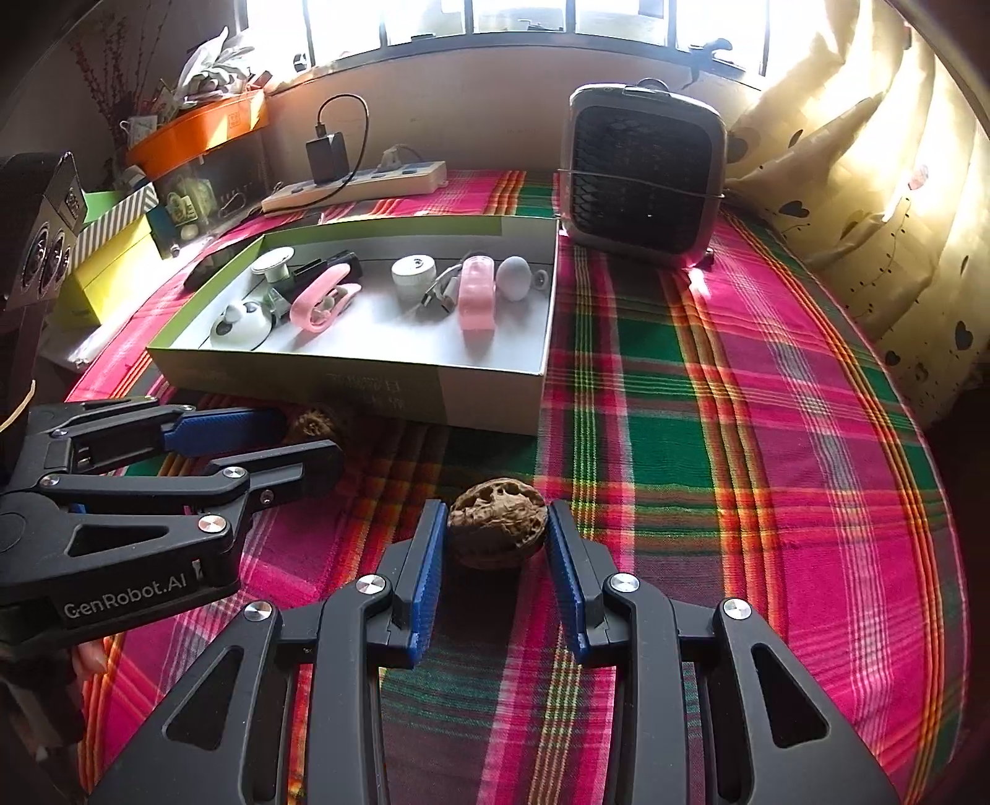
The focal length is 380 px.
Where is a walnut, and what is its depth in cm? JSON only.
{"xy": [496, 529], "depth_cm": 10.4}
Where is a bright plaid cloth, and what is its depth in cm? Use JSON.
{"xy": [773, 433], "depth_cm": 15.1}
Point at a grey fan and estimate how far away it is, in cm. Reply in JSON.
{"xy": [643, 173], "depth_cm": 20.0}
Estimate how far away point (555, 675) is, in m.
0.097
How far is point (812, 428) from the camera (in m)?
0.151
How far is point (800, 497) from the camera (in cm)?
12.8
